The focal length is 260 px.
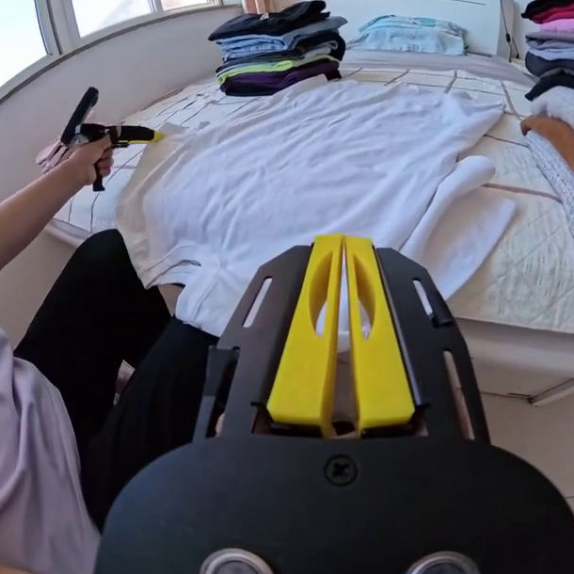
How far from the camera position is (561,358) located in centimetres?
20.7

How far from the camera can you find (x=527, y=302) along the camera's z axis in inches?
7.79

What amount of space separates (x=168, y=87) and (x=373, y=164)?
1.786m

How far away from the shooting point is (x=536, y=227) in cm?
20.1

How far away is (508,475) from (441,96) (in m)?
0.765

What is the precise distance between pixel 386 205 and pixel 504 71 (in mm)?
1331

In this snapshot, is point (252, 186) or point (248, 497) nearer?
point (248, 497)

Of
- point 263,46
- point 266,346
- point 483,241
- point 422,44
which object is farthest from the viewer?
point 422,44

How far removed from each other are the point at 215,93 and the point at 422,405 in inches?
48.12

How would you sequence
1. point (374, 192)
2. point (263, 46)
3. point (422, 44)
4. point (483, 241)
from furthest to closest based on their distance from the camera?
point (422, 44) > point (263, 46) > point (374, 192) > point (483, 241)

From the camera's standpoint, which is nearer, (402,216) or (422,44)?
(402,216)

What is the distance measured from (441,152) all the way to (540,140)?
0.624ft

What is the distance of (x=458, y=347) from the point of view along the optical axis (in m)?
0.065

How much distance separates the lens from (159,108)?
103.2cm

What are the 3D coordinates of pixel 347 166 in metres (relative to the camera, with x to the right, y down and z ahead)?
(0.078, -0.166, 0.332)

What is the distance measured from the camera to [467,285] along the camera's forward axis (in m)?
0.229

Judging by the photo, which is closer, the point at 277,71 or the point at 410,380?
the point at 410,380

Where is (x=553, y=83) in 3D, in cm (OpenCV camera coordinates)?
(37.2, -30.7, 17.3)

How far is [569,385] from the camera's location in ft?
1.163

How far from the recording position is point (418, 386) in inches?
2.36

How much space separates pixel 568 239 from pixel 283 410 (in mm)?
344

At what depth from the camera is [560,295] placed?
17.8 cm

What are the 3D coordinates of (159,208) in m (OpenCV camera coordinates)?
(-0.222, -0.127, 0.420)
